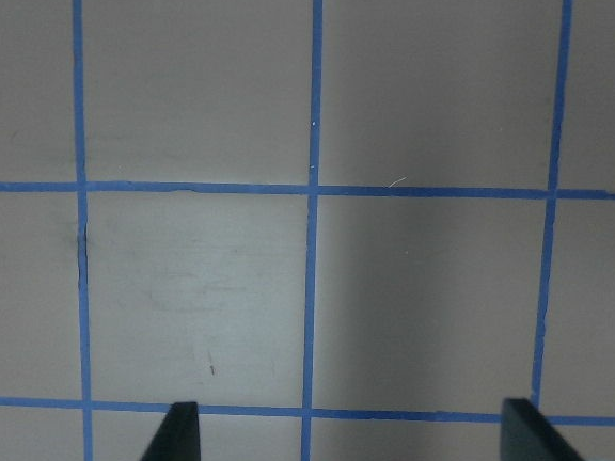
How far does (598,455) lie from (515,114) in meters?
0.372

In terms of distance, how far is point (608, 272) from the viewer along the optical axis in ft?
1.648

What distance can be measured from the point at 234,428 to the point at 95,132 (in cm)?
34.5

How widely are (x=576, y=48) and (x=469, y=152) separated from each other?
142mm

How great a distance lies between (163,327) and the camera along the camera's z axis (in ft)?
1.729

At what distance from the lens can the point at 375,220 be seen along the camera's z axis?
506 mm

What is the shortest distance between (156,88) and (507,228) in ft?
1.259

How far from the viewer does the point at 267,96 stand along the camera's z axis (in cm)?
49.7

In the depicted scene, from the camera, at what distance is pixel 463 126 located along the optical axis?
0.493 metres

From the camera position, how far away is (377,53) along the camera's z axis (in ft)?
1.602

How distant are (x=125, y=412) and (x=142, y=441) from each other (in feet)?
0.122

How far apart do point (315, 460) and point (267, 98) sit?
388mm

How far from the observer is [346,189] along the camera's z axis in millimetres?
504

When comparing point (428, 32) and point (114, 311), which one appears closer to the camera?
point (428, 32)

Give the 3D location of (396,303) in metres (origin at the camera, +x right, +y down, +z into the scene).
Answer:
(0.093, 0.076, 0.515)

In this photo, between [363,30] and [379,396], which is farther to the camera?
[379,396]

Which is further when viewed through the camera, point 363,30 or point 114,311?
point 114,311

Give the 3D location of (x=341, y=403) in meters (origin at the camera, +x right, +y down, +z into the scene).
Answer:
(0.036, 0.186, 0.529)

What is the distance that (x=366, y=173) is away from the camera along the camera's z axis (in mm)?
501

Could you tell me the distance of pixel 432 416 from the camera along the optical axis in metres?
0.526

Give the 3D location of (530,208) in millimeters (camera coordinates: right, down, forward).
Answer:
(225, -22, 499)
